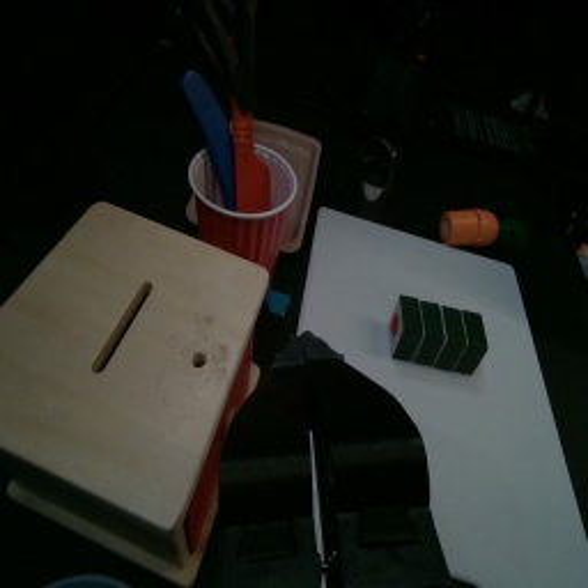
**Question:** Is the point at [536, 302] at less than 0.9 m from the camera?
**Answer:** yes

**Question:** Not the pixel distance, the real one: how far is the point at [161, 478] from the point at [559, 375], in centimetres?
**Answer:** It's about 44.2 cm.

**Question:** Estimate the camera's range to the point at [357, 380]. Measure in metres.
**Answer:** The point at [357, 380] sits about 0.100 m away.

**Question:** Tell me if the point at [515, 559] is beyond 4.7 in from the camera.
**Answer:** yes

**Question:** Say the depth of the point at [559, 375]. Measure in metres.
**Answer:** Roughly 0.409 m.

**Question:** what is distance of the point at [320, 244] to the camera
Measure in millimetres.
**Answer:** Around 473 mm.

